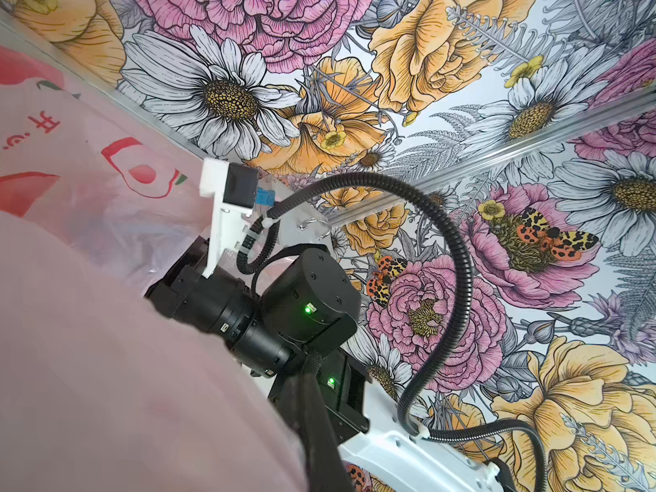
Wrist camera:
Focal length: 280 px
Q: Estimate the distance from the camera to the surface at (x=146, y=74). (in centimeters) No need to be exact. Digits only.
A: 44
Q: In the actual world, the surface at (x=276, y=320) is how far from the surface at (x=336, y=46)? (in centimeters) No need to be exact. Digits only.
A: 46
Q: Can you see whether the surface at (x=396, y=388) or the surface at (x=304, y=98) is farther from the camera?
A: surface at (x=396, y=388)
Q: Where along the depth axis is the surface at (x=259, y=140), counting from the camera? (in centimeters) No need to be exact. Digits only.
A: 62
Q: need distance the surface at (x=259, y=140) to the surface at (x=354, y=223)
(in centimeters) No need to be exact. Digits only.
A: 48
